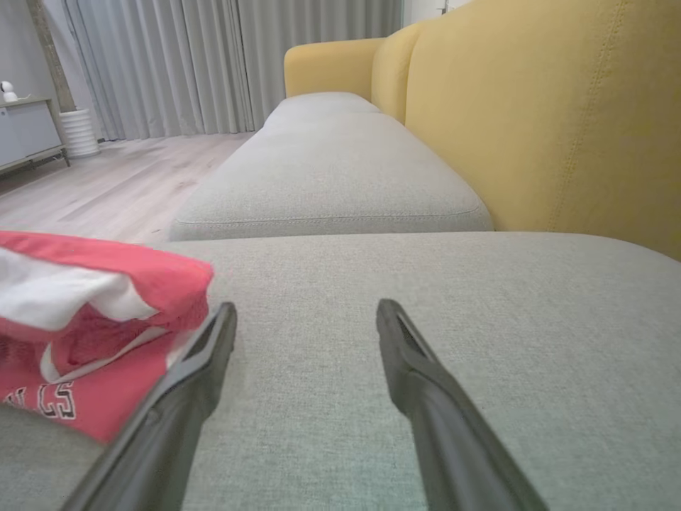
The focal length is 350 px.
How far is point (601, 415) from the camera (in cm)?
17.6
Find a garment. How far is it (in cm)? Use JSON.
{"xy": [65, 311], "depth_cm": 16.6}
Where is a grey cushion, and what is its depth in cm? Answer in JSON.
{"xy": [592, 343], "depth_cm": 22.1}
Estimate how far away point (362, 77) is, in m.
2.411
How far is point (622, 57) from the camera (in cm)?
38.2
